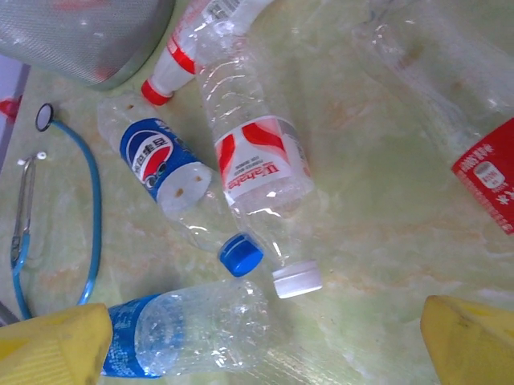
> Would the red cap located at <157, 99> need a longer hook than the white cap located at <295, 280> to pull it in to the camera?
yes
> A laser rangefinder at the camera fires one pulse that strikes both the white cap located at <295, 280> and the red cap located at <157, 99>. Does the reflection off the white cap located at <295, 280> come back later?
no
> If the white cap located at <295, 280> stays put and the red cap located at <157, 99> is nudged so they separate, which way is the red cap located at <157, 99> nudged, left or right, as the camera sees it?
left
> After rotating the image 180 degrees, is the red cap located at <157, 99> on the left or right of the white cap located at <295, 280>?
right
